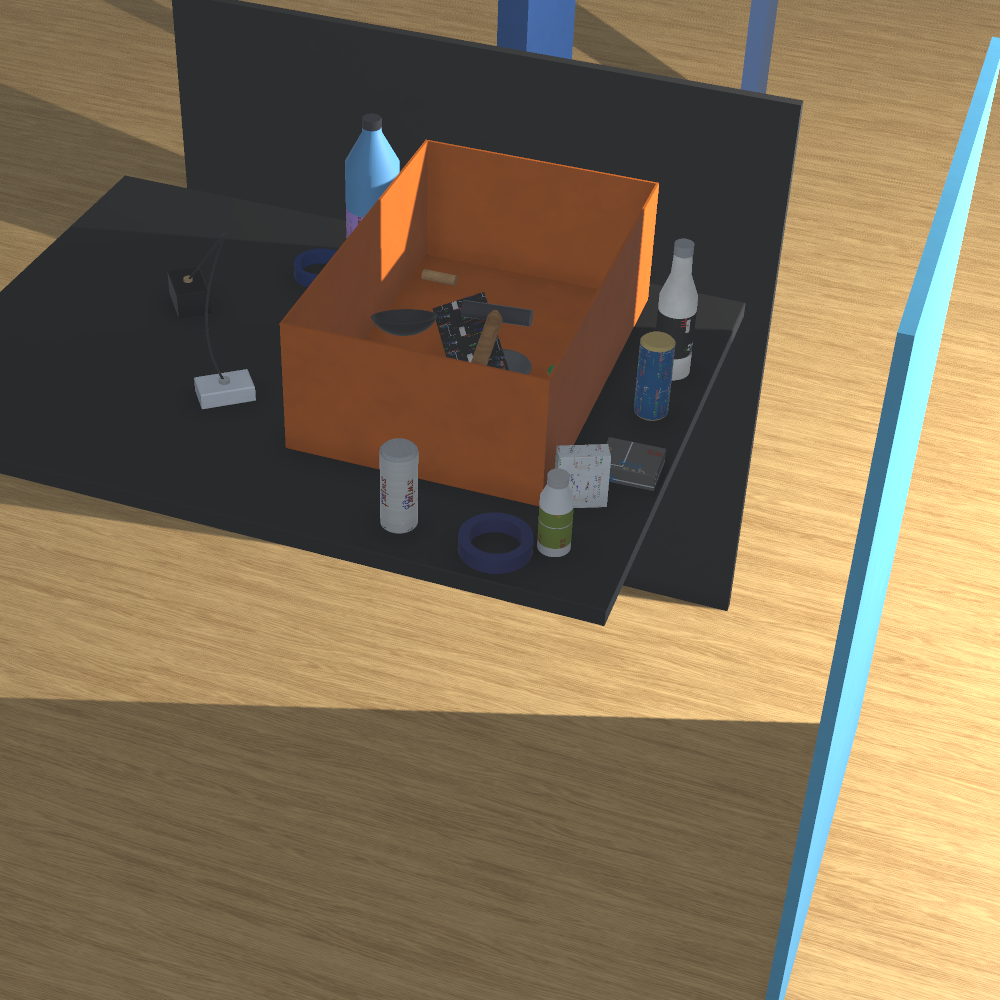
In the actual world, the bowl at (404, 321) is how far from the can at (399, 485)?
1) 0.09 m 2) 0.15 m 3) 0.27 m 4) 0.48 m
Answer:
4) 0.48 m
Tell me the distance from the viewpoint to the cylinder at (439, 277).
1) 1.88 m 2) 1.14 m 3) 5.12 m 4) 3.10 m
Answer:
4) 3.10 m
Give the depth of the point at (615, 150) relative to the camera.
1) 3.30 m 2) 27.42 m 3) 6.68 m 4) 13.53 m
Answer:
1) 3.30 m
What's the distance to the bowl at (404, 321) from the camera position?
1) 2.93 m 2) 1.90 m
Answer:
1) 2.93 m
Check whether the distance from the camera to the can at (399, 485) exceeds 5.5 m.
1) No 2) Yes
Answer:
1) No
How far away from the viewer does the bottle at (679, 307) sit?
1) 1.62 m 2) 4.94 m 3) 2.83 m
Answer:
3) 2.83 m
